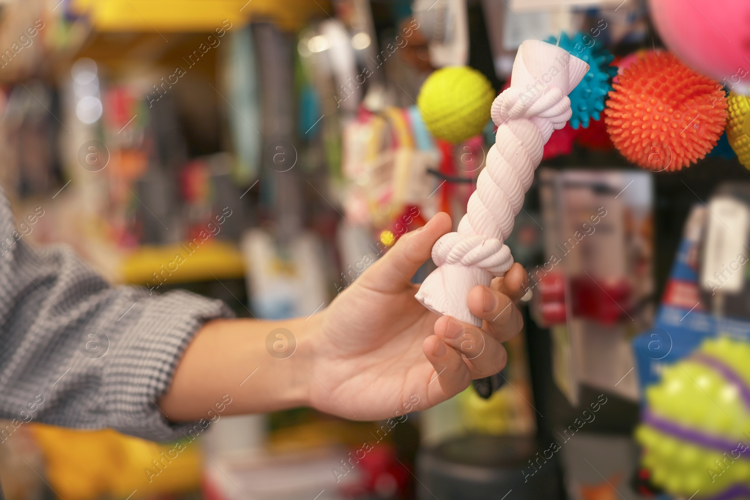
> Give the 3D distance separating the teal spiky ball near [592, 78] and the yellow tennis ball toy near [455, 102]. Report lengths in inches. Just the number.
3.8
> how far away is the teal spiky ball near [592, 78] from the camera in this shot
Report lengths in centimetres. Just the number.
53.4
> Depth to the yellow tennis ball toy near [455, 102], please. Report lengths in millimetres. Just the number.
583
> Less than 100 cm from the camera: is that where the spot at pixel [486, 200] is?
Yep
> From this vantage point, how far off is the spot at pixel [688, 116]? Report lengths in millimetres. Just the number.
512
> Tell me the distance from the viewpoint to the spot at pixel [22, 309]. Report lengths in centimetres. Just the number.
77.9
